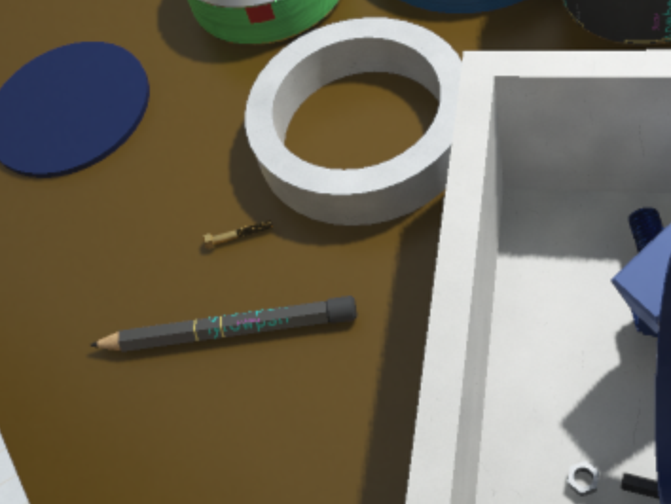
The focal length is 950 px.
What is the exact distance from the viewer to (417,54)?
1.397 ft

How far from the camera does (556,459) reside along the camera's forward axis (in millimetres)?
340

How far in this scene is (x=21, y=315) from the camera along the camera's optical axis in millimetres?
420

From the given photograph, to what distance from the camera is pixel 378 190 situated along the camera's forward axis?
0.39 meters

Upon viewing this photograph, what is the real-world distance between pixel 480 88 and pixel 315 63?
12.3 cm

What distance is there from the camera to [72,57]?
49.5 cm

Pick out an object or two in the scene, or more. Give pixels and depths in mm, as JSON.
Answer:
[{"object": "pencil", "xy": [232, 324], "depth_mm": 386}]

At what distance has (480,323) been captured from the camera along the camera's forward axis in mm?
330

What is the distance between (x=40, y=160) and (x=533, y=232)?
0.785 feet

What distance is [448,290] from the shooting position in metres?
0.30

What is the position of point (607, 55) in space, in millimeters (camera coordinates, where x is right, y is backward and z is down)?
(98, -337, -70)

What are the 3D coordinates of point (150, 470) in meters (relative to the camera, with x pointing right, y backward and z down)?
(-0.071, -0.371, 0.084)

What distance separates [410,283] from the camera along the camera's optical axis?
15.40 inches
